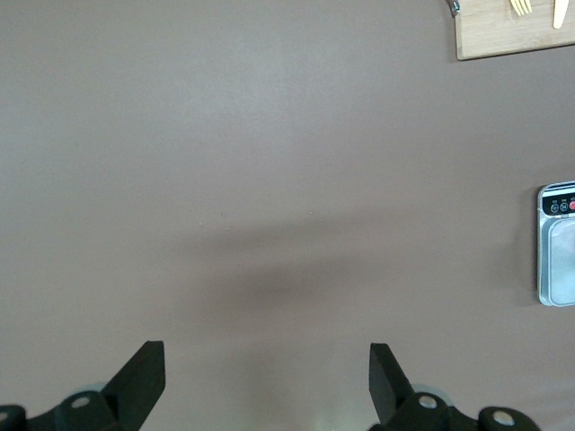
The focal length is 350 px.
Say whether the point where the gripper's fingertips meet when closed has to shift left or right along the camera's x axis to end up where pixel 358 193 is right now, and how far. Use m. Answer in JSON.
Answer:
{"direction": "right", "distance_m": 0.117}

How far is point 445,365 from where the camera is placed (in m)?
0.612

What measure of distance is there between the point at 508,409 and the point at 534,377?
68.5cm

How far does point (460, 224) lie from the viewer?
0.558m

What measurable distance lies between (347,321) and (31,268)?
1.695 feet

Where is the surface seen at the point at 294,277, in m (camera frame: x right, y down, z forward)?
(0.006, 0.094, 0.567)

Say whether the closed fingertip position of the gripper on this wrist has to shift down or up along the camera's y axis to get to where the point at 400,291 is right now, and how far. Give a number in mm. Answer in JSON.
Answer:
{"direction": "down", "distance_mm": 58}

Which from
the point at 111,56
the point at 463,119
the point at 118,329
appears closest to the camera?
the point at 111,56

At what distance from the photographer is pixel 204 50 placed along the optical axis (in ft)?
1.609

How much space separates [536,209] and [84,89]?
28.14 inches

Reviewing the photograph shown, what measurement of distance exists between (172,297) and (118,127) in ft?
0.904

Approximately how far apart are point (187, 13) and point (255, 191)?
0.265 m

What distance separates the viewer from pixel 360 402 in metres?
0.622

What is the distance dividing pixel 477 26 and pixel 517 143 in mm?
184

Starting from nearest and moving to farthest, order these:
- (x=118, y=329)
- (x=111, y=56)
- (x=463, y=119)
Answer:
(x=111, y=56), (x=463, y=119), (x=118, y=329)

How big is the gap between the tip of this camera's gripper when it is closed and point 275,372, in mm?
483

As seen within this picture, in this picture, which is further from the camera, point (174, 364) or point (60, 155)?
point (174, 364)

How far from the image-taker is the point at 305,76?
1.649 ft

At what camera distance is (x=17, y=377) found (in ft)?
1.924

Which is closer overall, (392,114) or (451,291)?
(392,114)

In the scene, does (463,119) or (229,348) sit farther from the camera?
(229,348)

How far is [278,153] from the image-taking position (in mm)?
524

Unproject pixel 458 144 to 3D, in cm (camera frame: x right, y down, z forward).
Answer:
(25.8, -11.5, 53.1)

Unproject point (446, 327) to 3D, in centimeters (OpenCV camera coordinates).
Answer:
(27.0, 18.6, 59.6)

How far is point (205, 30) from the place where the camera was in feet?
1.591

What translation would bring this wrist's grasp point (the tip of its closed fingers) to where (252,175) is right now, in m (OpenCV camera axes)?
(-0.048, -0.129, 0.365)

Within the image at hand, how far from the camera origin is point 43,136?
50.6 cm
